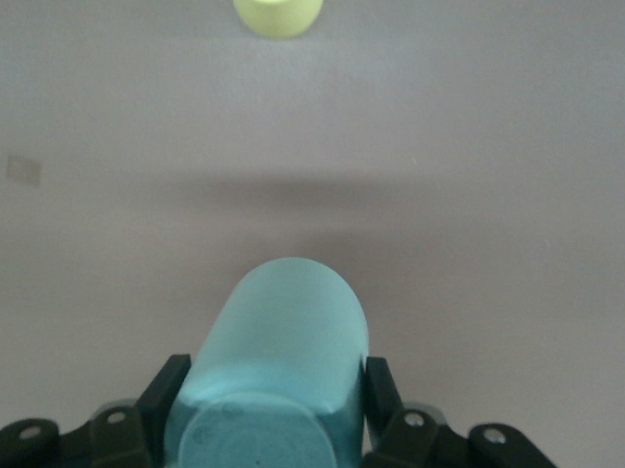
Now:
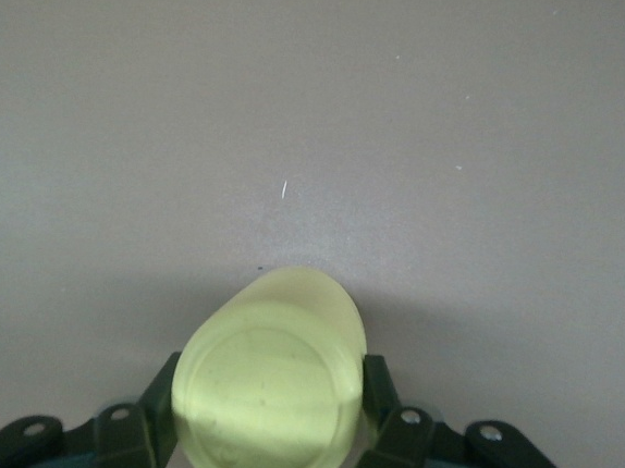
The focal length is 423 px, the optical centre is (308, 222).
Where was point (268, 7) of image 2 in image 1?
out of view
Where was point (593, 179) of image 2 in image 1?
out of view
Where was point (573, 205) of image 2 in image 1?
out of view
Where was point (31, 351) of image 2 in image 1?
[118, 12]
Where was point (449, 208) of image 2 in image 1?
out of view
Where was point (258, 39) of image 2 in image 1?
out of view
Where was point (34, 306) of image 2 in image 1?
out of view
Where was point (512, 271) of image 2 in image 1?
out of view
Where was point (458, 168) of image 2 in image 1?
out of view
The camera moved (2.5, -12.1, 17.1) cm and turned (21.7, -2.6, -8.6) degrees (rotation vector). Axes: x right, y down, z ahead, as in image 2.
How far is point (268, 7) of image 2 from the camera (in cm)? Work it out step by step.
Match in image 1: out of view, so can't triangulate
Depth ~ 24.0 cm
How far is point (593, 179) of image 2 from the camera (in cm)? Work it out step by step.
Match in image 1: out of view, so can't triangulate
Depth ~ 21.9 cm
